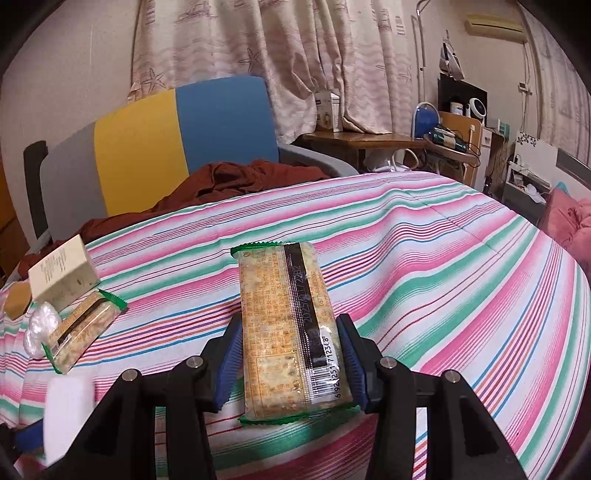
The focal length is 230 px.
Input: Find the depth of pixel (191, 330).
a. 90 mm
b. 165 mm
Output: b
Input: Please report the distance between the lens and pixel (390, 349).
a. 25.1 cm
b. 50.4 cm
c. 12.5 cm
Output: c
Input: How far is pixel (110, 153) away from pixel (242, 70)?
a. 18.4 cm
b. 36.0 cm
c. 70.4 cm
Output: c
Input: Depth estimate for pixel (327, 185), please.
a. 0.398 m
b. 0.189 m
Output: a
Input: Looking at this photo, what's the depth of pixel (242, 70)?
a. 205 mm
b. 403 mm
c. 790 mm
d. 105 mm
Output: c
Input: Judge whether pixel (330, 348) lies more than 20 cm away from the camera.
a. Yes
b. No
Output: b
